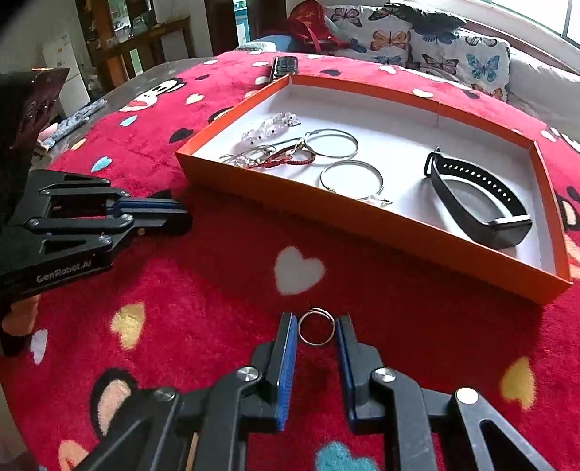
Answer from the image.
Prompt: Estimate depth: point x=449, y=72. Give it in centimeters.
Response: Maybe 110 cm.

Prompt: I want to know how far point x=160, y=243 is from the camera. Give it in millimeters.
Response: Point x=160, y=243 sits about 184 mm away.

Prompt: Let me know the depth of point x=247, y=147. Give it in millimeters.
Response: Point x=247, y=147 sits about 245 mm away.

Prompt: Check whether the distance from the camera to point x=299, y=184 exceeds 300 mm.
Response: No.

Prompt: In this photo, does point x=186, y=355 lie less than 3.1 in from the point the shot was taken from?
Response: No.

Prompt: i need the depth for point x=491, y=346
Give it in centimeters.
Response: The depth is 11 cm.

